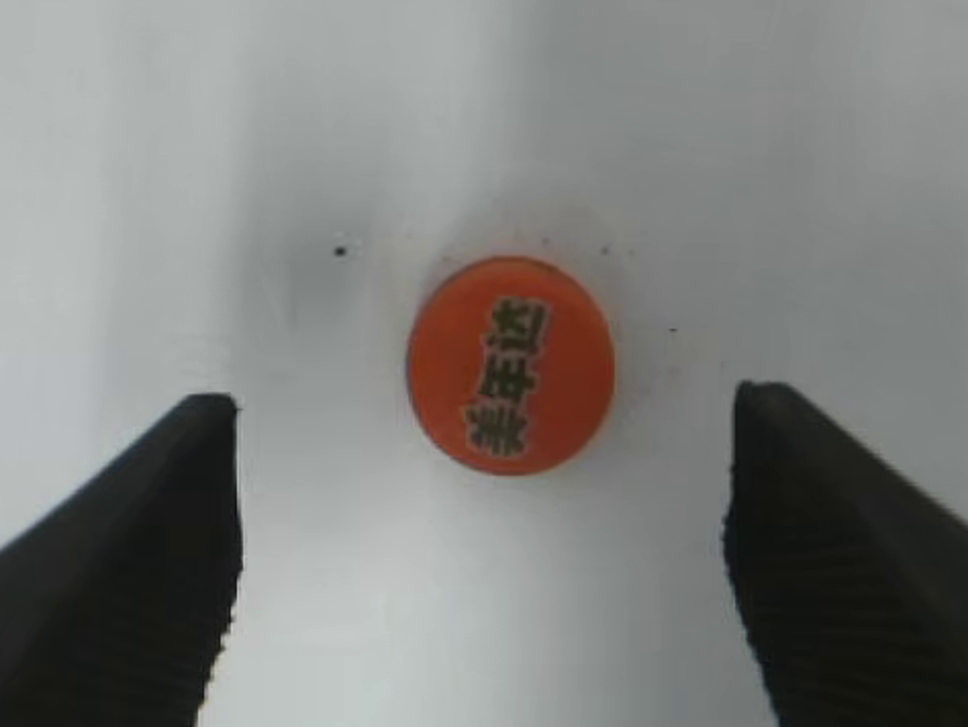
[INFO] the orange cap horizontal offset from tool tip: 0.4 centimetres right
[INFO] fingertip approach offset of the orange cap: 1.1 centimetres
